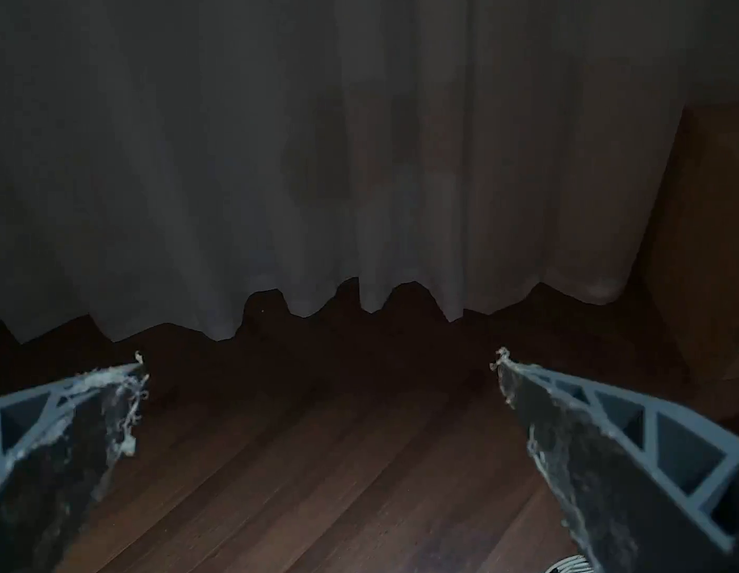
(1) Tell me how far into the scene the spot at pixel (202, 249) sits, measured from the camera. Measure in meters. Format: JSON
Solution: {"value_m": 0.97}
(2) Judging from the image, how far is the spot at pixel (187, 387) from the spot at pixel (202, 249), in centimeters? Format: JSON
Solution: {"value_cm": 29}
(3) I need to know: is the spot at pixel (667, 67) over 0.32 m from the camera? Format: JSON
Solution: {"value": true}
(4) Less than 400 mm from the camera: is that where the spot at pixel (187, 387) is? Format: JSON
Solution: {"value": false}
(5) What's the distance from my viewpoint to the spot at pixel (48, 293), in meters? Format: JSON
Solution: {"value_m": 1.06}
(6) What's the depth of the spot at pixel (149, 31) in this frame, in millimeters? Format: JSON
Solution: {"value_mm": 679}
